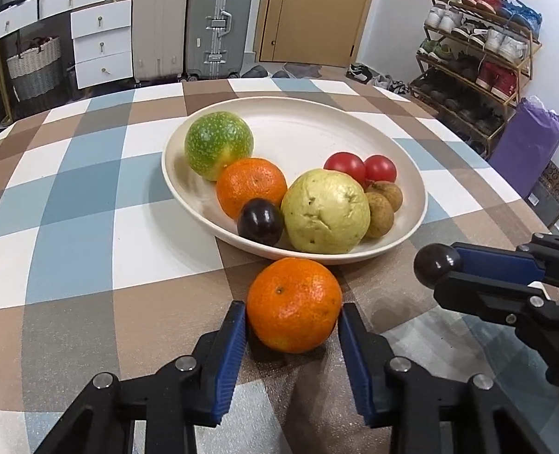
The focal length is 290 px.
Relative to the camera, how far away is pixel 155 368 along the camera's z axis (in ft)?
0.418

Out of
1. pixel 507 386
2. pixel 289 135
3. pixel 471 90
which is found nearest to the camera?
pixel 507 386

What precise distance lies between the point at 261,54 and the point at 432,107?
1.437 metres

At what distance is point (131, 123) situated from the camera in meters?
0.291

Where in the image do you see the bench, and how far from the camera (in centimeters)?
[70, 242], 17.1 centimeters

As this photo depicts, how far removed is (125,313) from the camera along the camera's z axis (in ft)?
0.477

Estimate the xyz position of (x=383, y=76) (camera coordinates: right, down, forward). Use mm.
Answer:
(906, -1360, 2165)

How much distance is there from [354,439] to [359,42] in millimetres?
2883

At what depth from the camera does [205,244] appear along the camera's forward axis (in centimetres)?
19.1

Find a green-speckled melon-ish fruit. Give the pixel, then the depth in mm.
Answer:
[218,144], 191 mm

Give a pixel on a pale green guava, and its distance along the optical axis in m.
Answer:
[324,210], 0.155 m

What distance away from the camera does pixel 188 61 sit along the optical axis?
5.025ft

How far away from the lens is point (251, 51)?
204.5cm

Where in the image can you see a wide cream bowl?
(412,186)

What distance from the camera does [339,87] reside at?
18.17 inches

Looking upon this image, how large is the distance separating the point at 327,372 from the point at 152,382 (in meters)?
0.103

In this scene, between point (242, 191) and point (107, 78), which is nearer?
point (242, 191)

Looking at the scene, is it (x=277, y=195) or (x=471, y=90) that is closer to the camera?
(x=277, y=195)

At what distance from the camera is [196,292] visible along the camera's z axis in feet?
0.537

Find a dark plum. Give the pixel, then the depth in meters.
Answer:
(260, 221), 0.158 meters

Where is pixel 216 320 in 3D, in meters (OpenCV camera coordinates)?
(-0.036, 0.053, 0.154)

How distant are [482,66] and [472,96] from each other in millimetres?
252
